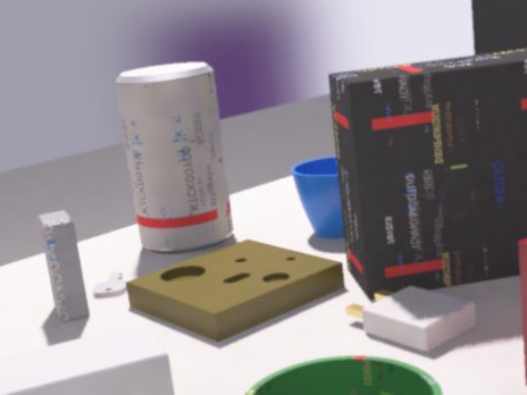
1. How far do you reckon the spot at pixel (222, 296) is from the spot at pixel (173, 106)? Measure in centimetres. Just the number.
15.7
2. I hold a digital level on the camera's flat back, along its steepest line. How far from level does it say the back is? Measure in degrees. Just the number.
76
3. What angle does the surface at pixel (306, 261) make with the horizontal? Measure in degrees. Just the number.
0
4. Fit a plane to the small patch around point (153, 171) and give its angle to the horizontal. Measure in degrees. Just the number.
90
